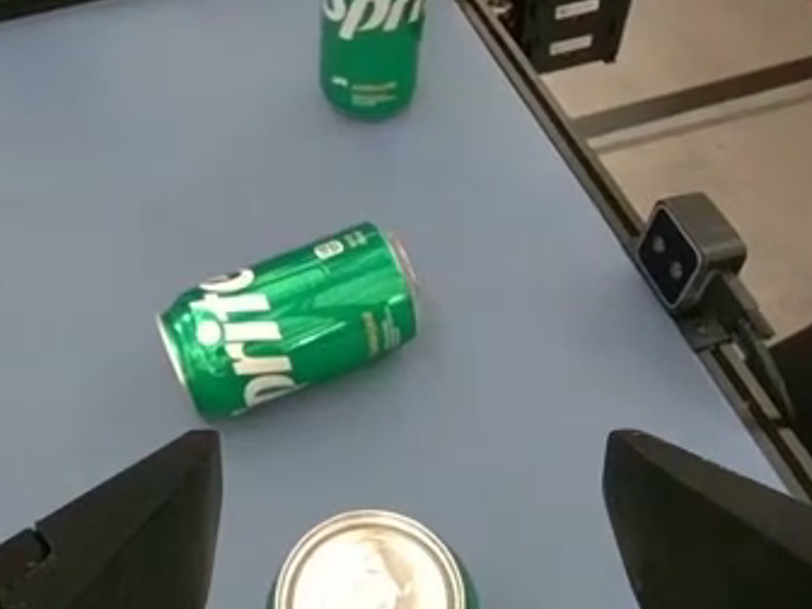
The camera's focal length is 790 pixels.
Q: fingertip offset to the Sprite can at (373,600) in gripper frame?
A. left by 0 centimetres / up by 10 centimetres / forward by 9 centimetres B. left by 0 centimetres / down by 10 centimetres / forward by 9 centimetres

B

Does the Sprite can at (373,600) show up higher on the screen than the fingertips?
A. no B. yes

A

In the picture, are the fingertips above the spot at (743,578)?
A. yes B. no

A

